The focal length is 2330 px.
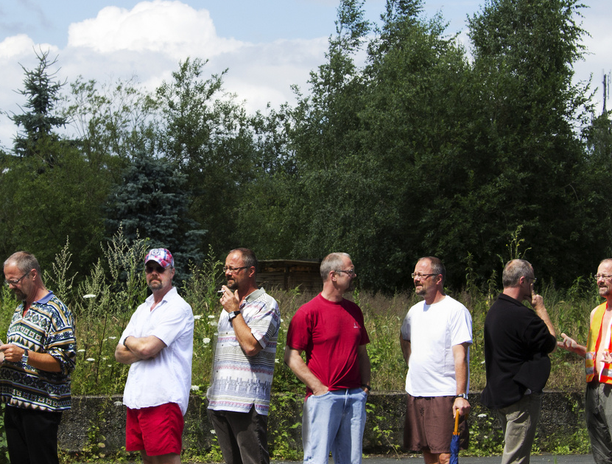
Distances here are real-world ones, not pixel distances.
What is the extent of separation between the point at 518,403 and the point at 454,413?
0.48 m

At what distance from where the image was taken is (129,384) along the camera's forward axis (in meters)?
15.1

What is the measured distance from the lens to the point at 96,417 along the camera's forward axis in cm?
2644

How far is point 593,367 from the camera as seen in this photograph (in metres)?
17.8

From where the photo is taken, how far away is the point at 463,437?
1660cm

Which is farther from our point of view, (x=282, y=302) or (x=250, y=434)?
(x=282, y=302)

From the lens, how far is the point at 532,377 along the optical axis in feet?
54.3

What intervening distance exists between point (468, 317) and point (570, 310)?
2076 cm

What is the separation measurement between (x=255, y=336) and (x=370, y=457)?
13.8m

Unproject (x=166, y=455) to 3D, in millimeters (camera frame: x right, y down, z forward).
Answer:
(-896, 1431, 14931)

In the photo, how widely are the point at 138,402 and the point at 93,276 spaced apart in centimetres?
1571

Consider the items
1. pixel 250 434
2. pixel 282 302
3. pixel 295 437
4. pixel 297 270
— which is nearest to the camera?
pixel 250 434

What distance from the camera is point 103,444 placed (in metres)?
26.4

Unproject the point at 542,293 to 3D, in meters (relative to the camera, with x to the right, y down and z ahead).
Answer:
(5.73, 1.49, 56.59)

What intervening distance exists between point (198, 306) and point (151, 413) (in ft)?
54.7

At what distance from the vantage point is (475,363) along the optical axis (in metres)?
32.5

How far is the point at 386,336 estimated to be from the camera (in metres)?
32.7

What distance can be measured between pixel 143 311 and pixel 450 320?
2.55 metres

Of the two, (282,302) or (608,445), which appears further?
(282,302)

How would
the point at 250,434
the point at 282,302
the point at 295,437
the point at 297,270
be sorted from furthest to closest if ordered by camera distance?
the point at 297,270
the point at 282,302
the point at 295,437
the point at 250,434

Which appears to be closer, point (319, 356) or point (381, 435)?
point (319, 356)

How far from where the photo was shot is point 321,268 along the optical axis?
54.3 feet

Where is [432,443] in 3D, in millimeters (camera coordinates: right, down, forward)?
(908, 1512, 16712)
